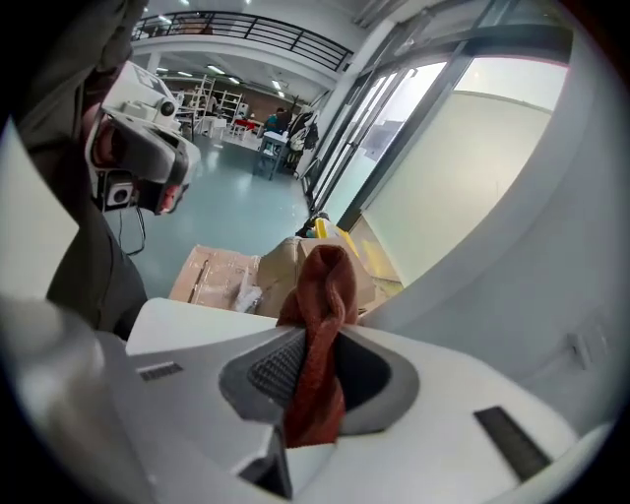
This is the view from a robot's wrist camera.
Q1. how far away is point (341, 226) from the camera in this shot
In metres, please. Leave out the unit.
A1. 1.335

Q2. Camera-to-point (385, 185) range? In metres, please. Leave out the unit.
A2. 1.033

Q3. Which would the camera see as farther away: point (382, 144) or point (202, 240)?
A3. point (202, 240)

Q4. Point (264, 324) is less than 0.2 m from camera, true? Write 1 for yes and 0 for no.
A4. 0

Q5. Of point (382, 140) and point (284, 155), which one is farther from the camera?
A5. point (284, 155)

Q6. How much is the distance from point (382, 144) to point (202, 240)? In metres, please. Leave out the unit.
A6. 1.900

